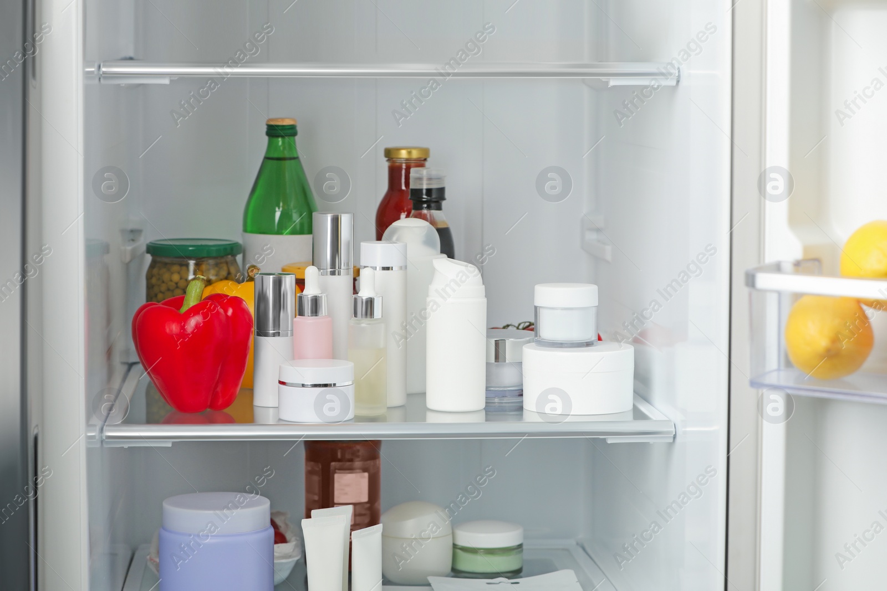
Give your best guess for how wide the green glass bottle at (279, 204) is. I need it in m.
0.07 m

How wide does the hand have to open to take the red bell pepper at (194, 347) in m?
0.10 m

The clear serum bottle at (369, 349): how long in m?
0.13 m

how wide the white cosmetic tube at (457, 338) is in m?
0.05 m

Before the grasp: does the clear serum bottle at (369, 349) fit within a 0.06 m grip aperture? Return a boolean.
true

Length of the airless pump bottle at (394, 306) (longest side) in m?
0.15 m

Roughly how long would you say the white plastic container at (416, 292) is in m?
0.16 m

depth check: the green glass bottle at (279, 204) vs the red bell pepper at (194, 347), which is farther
the green glass bottle

